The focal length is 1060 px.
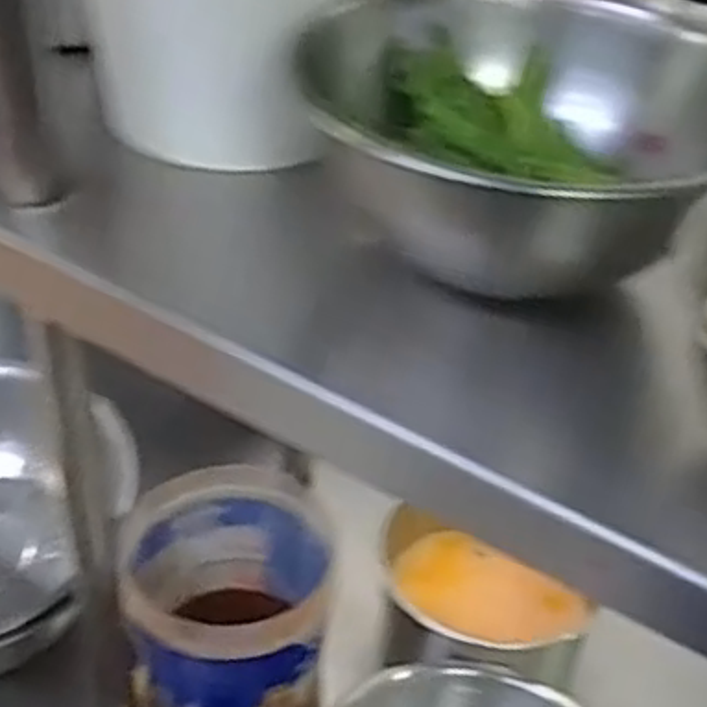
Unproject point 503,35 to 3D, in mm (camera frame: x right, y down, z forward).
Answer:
(57, -120, 415)

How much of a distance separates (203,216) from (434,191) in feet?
0.45

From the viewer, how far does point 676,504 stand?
1.373ft

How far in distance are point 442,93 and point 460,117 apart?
0.039 feet

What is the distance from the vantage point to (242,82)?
44.6 centimetres

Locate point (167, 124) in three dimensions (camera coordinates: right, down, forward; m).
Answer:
(-0.078, -0.095, 0.455)

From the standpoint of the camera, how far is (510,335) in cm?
41.9

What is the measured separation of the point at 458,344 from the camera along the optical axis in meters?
0.43

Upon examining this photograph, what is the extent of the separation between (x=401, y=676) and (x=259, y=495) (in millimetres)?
160

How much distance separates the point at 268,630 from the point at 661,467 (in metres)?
0.30

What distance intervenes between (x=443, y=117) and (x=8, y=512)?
56.9 centimetres

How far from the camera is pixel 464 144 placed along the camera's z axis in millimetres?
425

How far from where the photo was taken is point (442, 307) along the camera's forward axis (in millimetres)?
422

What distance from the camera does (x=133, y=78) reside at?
0.45m

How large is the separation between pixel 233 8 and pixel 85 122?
0.364 feet

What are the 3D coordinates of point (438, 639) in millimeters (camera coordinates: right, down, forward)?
(64, 214, 774)

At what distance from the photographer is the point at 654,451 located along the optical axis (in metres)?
0.42

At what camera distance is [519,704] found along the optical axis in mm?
671
